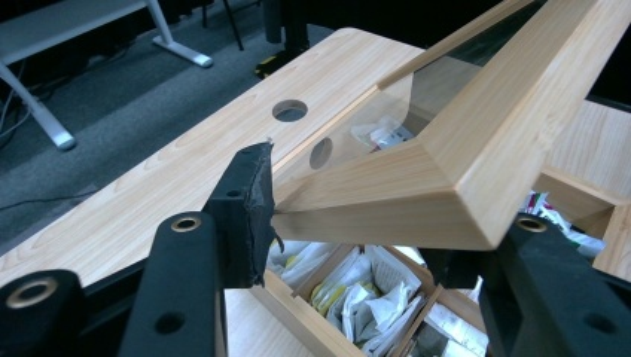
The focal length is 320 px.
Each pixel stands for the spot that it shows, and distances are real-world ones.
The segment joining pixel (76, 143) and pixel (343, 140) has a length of 156.0 centimetres.
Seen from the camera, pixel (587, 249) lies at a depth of 21.6 centimetres.
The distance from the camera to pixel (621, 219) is 23.3 centimetres.
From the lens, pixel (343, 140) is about 29.8 centimetres away.
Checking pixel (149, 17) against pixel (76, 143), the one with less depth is pixel (76, 143).
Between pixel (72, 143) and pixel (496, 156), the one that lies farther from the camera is pixel (72, 143).
